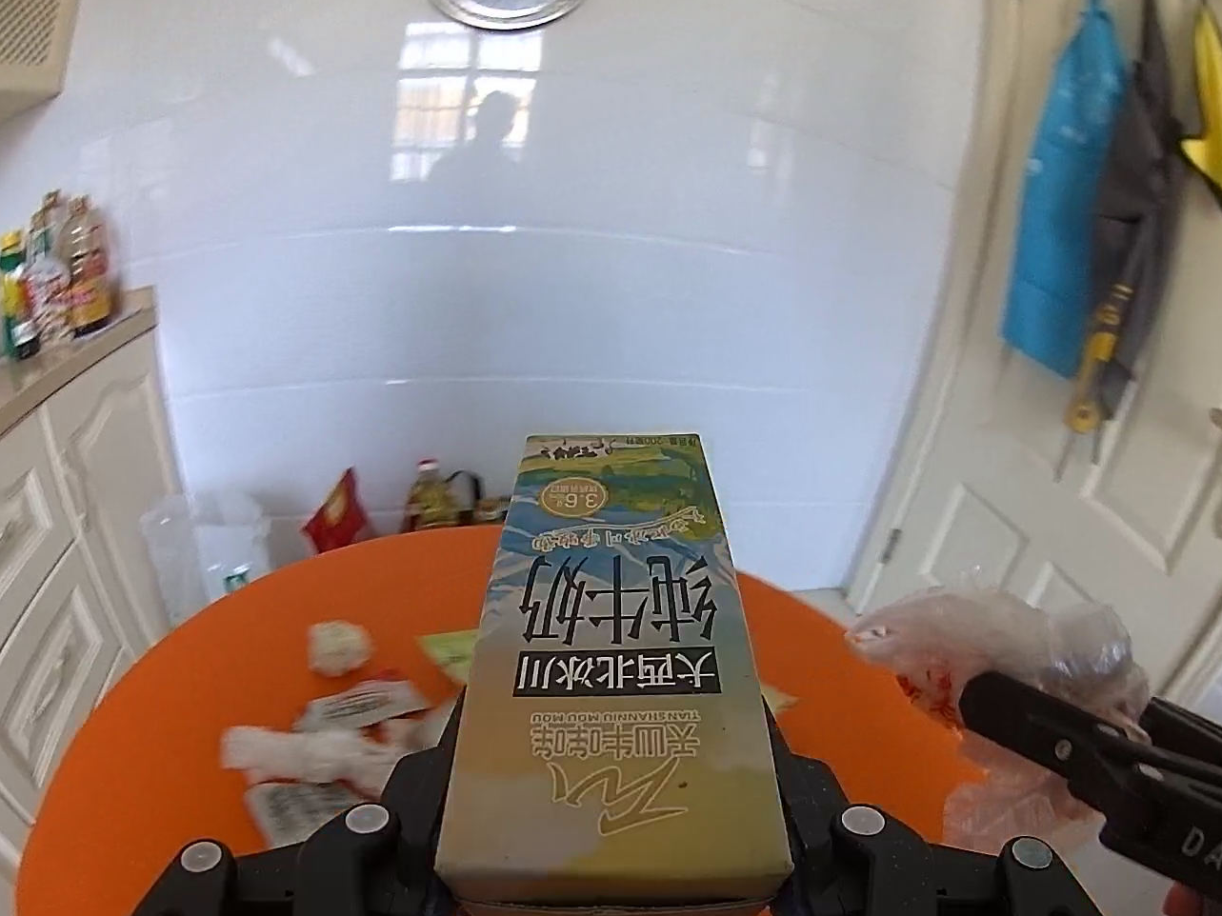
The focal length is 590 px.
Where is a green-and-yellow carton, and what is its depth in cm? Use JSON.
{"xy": [611, 803], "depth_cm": 7.3}
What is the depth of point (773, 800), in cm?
7.2
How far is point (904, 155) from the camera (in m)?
0.84
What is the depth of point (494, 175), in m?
0.81
